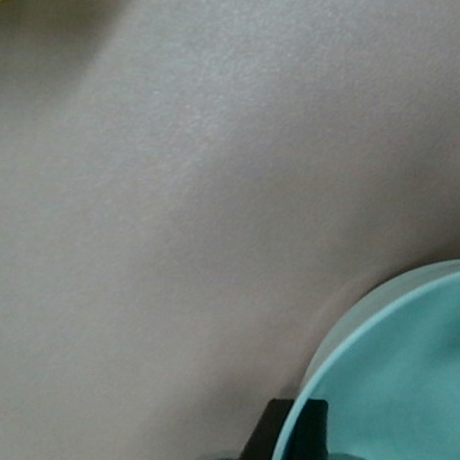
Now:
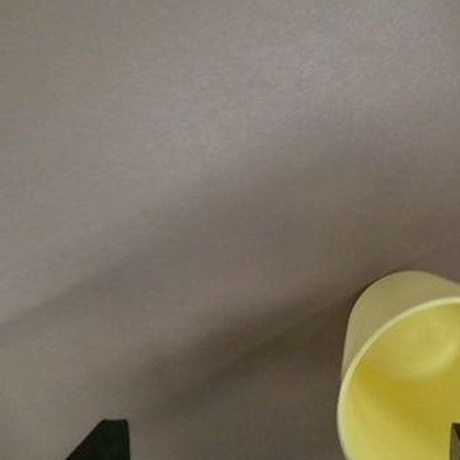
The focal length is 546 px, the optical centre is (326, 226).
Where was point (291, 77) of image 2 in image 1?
out of view
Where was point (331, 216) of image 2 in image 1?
out of view
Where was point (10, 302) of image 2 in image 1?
out of view
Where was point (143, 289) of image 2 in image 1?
out of view
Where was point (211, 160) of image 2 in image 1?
out of view
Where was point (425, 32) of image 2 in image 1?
out of view
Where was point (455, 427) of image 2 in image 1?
on the gripper
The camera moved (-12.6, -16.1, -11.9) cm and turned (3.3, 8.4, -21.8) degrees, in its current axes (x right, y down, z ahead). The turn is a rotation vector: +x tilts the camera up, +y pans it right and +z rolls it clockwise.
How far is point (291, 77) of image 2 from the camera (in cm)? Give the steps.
In image 1: out of view, so can't triangulate
Depth by eye: about 23.8 cm
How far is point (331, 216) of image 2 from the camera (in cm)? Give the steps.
In image 1: out of view, so can't triangulate
Depth by eye: about 24.8 cm
